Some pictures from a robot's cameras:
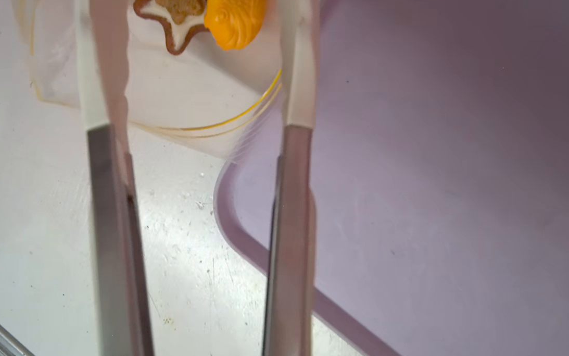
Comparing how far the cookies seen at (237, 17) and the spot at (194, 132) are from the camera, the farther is the spot at (194, 132).
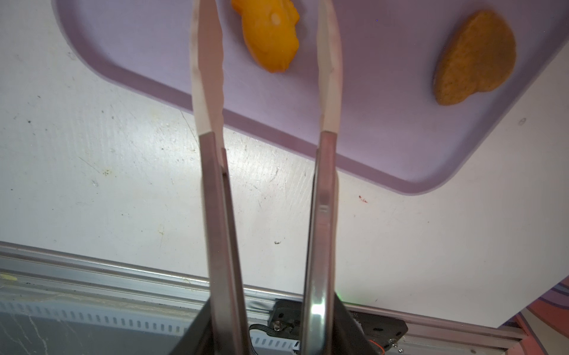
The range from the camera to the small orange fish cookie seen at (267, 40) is twelve centimetres.
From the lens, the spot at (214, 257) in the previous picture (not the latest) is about twenty-four centimetres away.
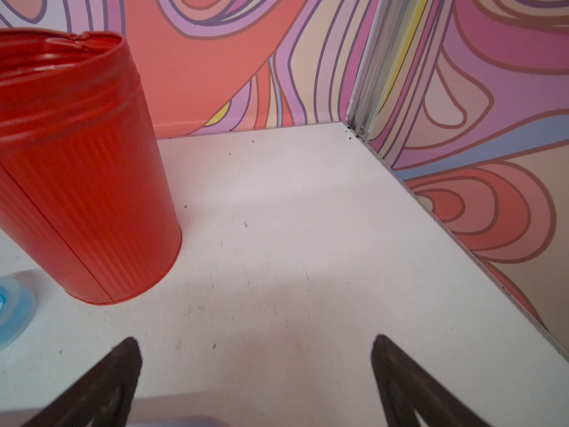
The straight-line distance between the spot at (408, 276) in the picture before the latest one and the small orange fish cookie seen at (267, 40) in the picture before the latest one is thirty centimetres.
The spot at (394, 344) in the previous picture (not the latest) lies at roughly thirty-one centimetres from the camera.
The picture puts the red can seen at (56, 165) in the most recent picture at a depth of eleven centimetres.
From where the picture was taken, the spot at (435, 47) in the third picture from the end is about twenty centimetres away.
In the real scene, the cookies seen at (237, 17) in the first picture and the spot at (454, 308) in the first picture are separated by nineteen centimetres, point to point.
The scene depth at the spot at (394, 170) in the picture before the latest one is nineteen centimetres.
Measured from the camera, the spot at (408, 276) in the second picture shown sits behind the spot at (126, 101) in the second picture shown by ten centimetres.
